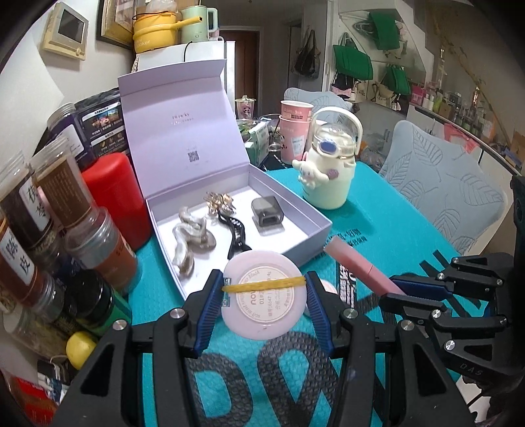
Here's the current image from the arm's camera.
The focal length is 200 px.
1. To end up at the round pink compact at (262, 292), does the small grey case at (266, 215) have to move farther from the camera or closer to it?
closer
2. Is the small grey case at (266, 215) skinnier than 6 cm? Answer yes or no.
Yes
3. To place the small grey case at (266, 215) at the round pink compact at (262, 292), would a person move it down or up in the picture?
down
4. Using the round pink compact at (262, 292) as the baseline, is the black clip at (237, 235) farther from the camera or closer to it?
farther
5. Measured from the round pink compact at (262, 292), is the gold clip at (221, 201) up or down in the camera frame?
up
